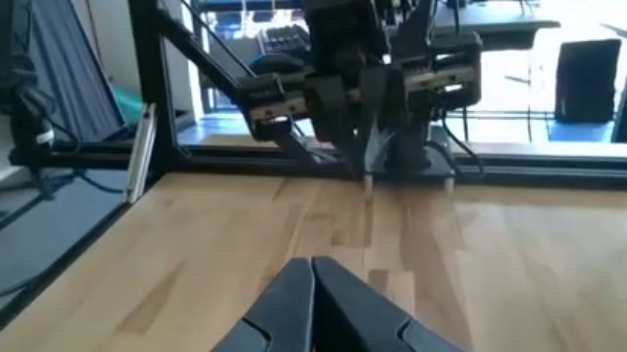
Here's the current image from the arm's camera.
Taking depth into account, the spot at (63, 11) and the spot at (477, 307) are 309cm apart.
The distance from the camera to the spot at (216, 351) is 6cm.
In camera coordinates, the spot at (69, 205) has a depth of 244cm.
The estimated depth of the spot at (132, 94) from the camera is 342cm.
The camera is separated from the spot at (17, 67) by 71cm.
